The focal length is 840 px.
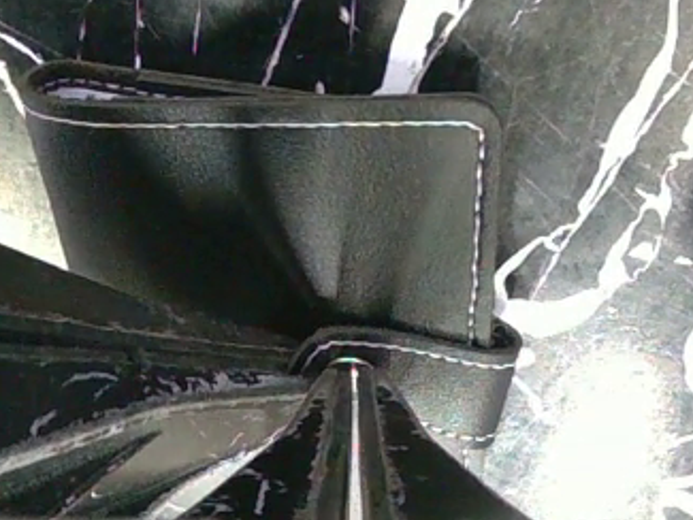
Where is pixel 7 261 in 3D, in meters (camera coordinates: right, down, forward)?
(-0.044, 0.000, 0.110)

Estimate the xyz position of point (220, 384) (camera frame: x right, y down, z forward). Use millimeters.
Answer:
(-19, 19, 125)

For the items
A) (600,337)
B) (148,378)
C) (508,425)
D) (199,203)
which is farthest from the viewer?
(508,425)

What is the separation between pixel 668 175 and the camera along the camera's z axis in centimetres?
13.1

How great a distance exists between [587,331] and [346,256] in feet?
0.165

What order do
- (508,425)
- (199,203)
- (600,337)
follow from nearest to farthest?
(199,203) → (600,337) → (508,425)

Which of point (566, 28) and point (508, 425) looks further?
point (508, 425)

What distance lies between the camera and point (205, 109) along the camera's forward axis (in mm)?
126

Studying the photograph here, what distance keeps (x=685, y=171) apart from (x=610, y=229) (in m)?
0.016

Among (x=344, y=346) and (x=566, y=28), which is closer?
(x=566, y=28)

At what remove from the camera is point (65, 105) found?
130 mm

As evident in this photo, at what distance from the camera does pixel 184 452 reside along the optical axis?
0.426 ft

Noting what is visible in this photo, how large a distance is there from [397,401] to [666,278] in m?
0.055

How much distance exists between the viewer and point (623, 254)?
14.2 centimetres

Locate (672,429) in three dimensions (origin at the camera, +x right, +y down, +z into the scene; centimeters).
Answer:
(6.6, 3.4, 16.7)

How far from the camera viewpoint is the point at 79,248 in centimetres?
14.8

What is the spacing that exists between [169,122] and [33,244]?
2.24 inches

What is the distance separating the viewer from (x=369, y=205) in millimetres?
131

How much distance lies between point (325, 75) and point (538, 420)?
0.086 meters

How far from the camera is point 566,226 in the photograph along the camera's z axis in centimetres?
14.1

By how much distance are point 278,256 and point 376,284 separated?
17 millimetres

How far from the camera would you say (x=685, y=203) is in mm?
134

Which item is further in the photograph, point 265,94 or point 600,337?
point 600,337
